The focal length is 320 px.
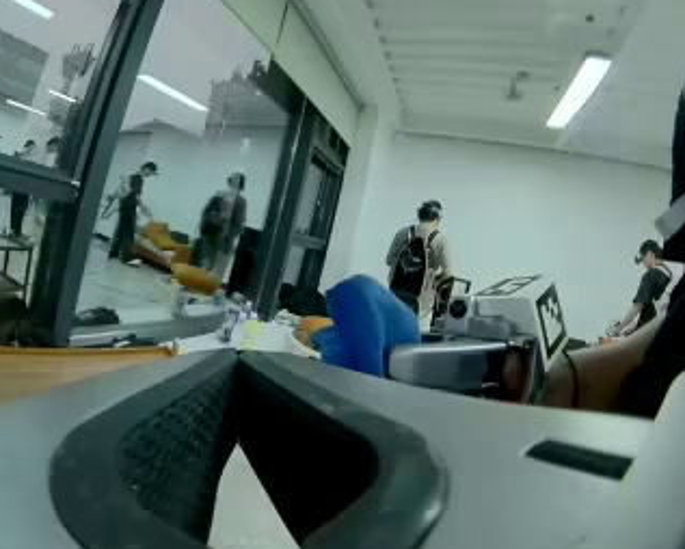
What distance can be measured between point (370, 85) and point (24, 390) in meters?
3.339

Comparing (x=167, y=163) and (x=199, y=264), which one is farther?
(x=199, y=264)

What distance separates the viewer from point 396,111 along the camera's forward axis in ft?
12.143

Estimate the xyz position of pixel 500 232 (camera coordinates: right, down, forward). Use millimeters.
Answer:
(1717, -395, 3610)

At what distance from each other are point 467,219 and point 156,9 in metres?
3.488

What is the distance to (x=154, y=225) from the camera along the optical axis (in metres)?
1.419

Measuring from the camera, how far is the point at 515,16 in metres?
1.981

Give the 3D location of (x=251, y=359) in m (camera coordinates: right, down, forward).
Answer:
(-0.029, 0.030, 0.109)

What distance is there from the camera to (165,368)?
0.297ft

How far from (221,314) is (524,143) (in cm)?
358.0

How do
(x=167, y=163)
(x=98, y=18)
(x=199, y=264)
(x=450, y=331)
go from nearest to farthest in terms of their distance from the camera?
(x=450, y=331), (x=98, y=18), (x=167, y=163), (x=199, y=264)

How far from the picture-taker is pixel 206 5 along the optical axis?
1.165 meters

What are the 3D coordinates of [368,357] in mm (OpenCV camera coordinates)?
(18, 54, 226)

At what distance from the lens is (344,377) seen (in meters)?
0.105

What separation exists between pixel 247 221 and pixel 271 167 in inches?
18.66

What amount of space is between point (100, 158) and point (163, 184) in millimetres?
521

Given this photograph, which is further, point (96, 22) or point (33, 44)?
point (96, 22)

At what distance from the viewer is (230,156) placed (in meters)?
1.824

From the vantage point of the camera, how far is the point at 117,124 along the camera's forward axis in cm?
87.3

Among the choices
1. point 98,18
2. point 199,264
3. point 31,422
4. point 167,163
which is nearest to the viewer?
point 31,422

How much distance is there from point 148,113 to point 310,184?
1757 mm

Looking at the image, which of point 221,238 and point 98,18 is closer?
point 98,18

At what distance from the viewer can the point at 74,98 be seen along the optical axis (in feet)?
2.465
